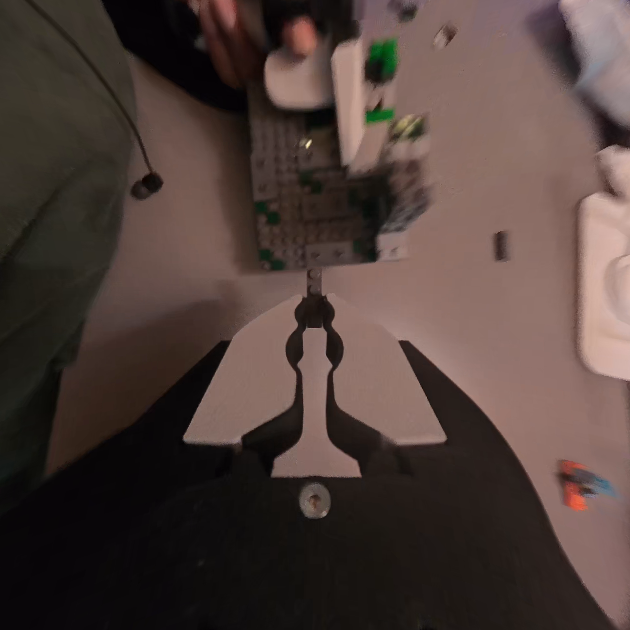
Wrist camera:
Distance of pixel (492, 356) from the lens?
(A) 80.9 cm
(B) 46.9 cm
(C) 27.2 cm
(D) 15.8 cm
Answer: (C)
How far is the small grey lego plate at (314, 283) from me, looking through this camera?
(A) 28.5 cm
(B) 19.9 cm
(C) 13.9 cm
Answer: (C)
In terms of distance from the camera, does pixel (323, 220) exceed pixel (464, 423)?
(A) No
(B) Yes
Answer: (B)
Tell me how far into the scene pixel (445, 319) sits, measured from the camera.
(A) 26.3 cm
(B) 13.6 cm
(C) 3.7 cm
(D) 7.1 cm
Answer: (A)
Does the camera see pixel (251, 138) from a shorter distance than pixel (480, 268)?
(A) Yes
(B) No
Answer: (A)
Tell me if pixel (175, 329) is beyond 10 cm from the camera.
(A) No
(B) Yes
Answer: (B)
If I drew a straight line from pixel (175, 329) to the small grey lego plate at (314, 283), how long would it be?
(A) 8.2 cm
(B) 12.4 cm
Answer: (B)
